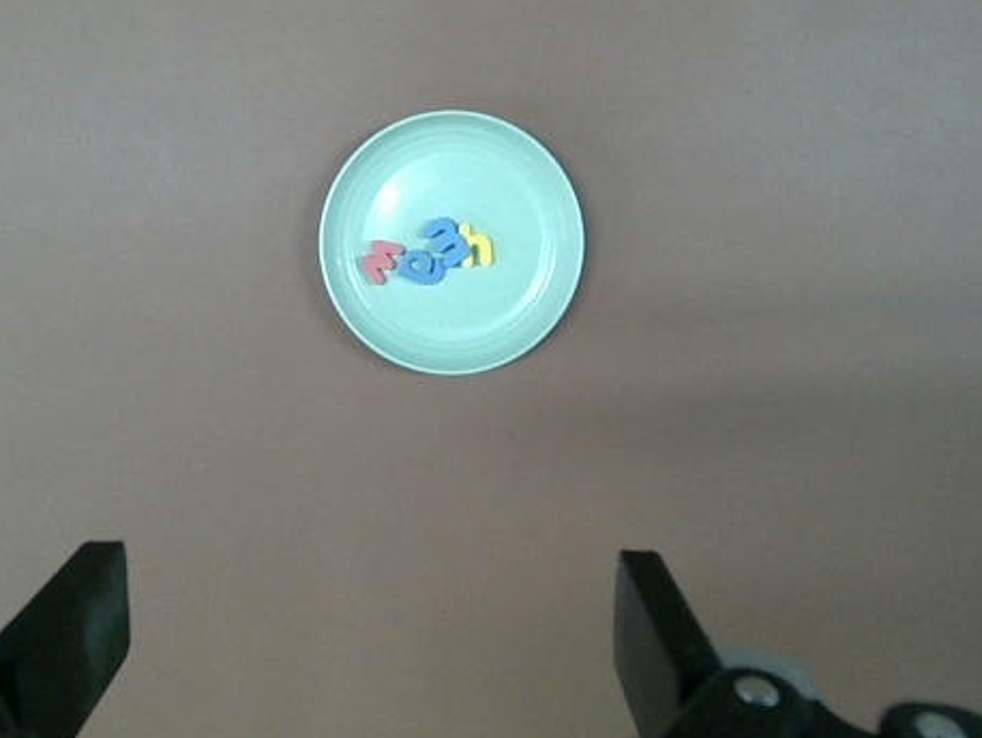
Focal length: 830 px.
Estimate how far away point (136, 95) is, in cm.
64.6
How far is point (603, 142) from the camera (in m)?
0.647
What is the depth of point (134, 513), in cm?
67.5
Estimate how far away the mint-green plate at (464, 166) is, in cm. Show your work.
Actual size ≈ 19.9 cm
Edges: (451, 112), (451, 374)
Apparent size = 374 − 112 = 262 px
Distance from the camera = focal length × actual size ÷ apparent size = 830 × 19.9 ÷ 262 = 63.0 cm
